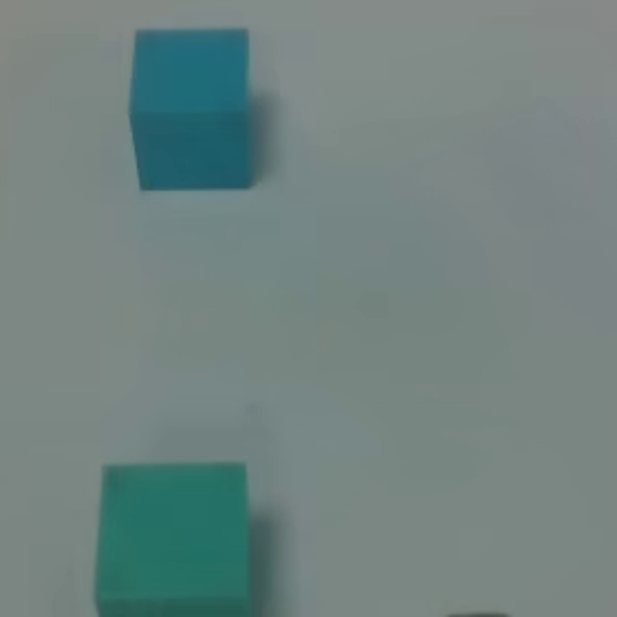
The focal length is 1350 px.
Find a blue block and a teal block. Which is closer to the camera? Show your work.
Blue block: pixel (194, 108), depth ≈ 45.2 cm
Teal block: pixel (173, 557), depth ≈ 35.3 cm
Compare the depths: 35.3 < 45.2
Closer: teal block
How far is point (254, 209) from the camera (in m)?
0.480
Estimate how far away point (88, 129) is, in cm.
50.8
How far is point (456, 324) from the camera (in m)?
0.446
